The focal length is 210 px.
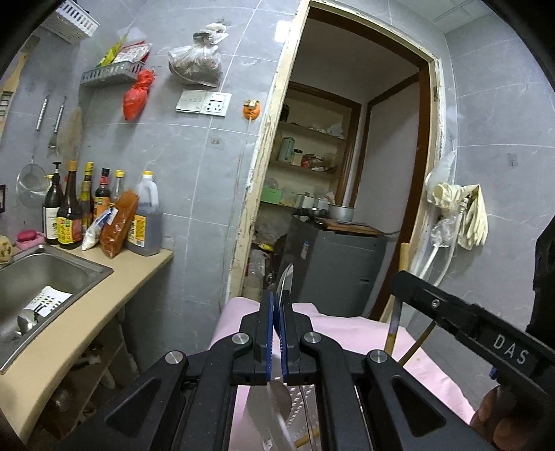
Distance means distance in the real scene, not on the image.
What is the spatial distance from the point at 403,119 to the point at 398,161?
1.059ft

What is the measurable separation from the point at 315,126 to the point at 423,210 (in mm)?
1520

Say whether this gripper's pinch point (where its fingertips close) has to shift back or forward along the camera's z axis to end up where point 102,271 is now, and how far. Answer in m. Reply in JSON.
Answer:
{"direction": "forward", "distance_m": 0.270}

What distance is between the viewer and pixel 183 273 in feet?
2.271

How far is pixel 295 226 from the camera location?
1.456 m

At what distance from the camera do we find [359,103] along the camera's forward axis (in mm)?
1681

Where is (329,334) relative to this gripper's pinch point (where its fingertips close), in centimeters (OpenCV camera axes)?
(11.6, 15.8, 27.4)

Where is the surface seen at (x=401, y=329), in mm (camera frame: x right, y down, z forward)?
(358, 245, 488)

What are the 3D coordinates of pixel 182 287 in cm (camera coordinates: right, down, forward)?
(-32.8, 16.3, 70.5)

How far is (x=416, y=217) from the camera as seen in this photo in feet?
2.557

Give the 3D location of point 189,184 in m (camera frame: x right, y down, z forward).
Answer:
(-0.269, -0.183, 0.623)

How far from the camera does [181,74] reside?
454 mm

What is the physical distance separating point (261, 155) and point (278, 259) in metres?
1.141

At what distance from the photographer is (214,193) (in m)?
0.642

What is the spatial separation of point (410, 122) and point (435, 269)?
0.959 meters

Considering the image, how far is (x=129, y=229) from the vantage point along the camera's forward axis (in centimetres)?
55.1

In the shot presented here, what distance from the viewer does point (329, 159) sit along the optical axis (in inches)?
76.58

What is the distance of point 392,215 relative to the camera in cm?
120.7

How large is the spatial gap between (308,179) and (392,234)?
3.566 feet

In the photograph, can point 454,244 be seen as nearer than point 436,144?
Yes

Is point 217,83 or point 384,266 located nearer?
point 217,83

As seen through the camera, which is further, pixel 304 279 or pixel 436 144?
pixel 304 279

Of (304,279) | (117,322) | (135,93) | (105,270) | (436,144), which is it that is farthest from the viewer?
(304,279)

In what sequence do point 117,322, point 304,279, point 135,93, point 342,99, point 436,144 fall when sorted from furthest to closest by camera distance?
point 342,99 > point 304,279 > point 436,144 > point 117,322 > point 135,93

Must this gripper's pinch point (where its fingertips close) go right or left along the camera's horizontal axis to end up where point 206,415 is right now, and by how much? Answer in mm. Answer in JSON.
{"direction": "left", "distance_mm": 19}

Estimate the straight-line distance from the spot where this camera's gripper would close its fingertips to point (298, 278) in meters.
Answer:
1.125

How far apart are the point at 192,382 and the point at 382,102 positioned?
205.9cm
